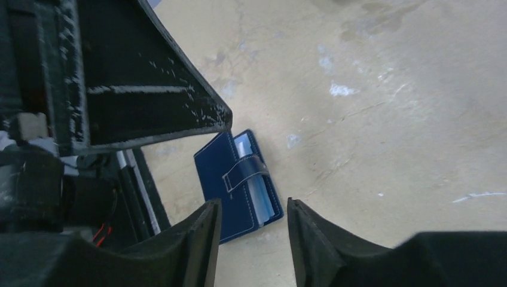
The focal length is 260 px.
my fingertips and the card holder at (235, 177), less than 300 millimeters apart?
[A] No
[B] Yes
B

